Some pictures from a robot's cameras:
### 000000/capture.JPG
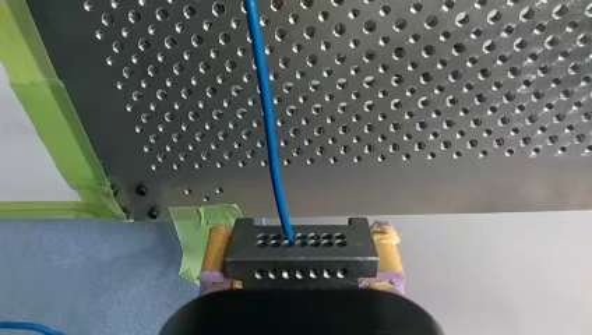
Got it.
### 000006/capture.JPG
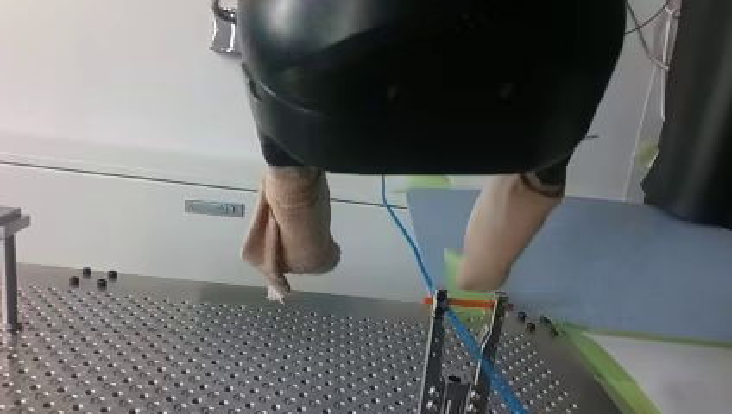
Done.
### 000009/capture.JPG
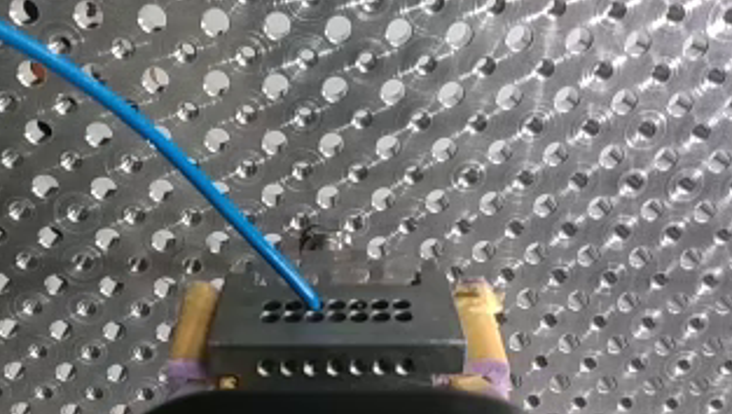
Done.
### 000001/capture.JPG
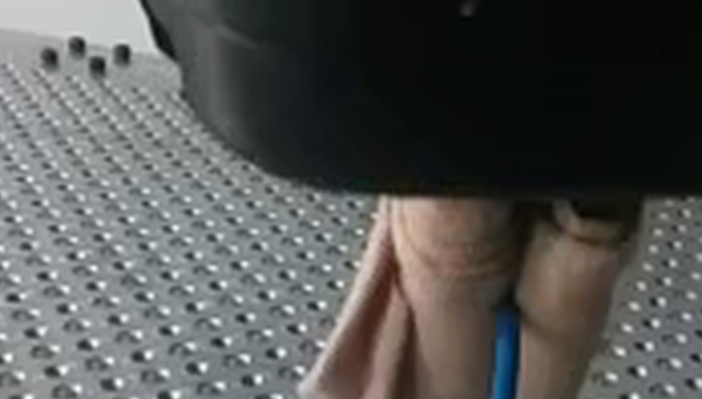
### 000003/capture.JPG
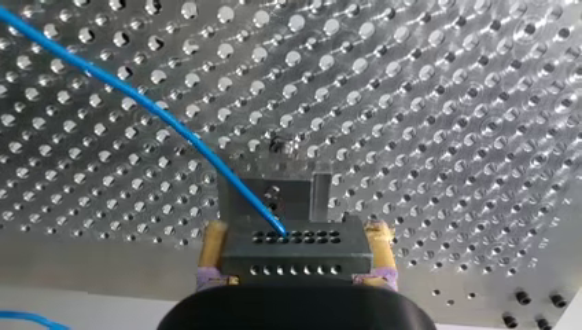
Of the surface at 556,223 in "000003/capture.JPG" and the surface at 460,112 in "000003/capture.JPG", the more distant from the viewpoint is the surface at 556,223 in "000003/capture.JPG".
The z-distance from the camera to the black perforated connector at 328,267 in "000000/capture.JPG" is 0.109 meters.
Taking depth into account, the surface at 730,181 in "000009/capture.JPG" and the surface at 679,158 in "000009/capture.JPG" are 0.023 meters apart.
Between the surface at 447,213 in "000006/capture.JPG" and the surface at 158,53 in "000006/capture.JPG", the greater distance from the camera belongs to the surface at 158,53 in "000006/capture.JPG".
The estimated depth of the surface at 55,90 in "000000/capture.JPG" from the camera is 0.328 meters.
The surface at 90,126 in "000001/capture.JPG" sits 0.622 meters from the camera.
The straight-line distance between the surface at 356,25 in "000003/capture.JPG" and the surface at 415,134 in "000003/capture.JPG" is 0.081 meters.
